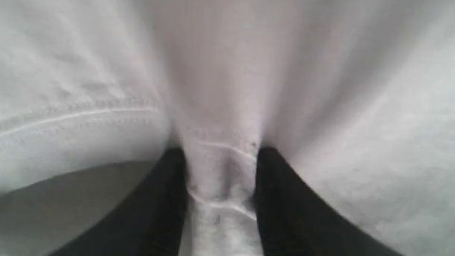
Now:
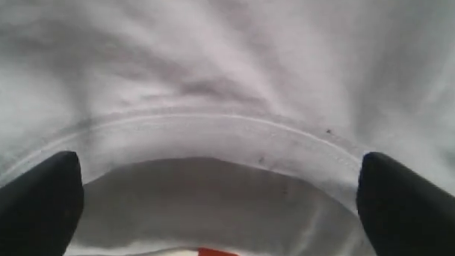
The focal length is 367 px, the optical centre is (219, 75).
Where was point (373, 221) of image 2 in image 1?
on the gripper
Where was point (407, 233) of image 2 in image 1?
on the gripper
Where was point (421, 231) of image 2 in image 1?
on the gripper
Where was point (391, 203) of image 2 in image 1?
on the gripper
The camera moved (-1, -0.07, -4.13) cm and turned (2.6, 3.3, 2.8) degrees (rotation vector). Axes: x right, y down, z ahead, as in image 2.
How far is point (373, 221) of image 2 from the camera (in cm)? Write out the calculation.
Same point in image 1: it moves with the camera, so can't triangulate
Depth by eye ≈ 11.0 cm
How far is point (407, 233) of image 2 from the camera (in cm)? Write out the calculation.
Same point in image 1: it moves with the camera, so can't triangulate
Depth by eye ≈ 9.3 cm
